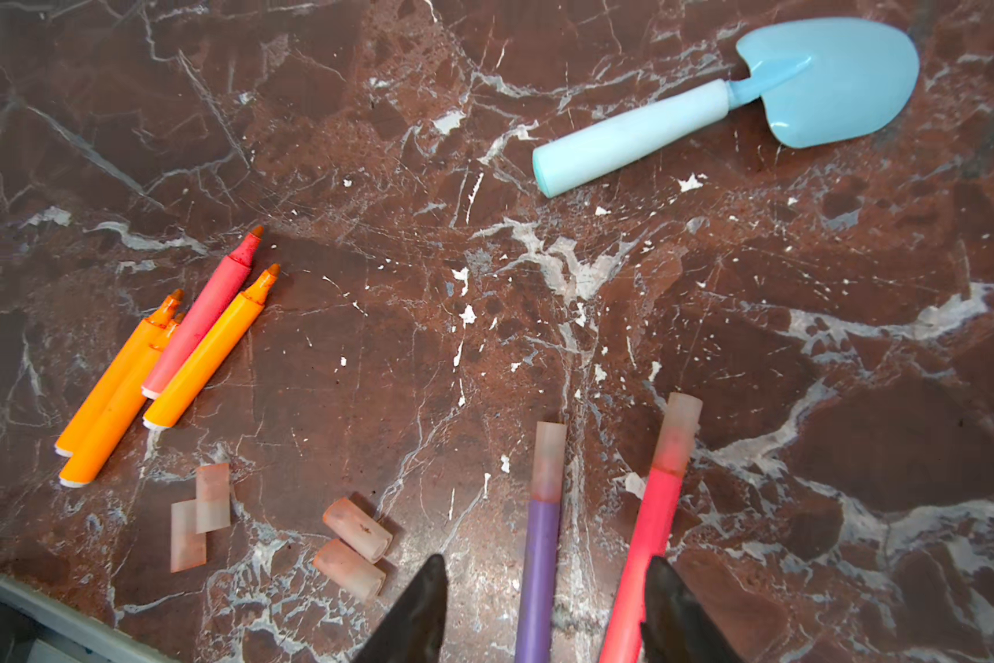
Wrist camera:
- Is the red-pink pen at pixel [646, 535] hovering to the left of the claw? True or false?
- false
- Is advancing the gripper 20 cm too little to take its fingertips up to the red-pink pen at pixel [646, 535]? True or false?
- false
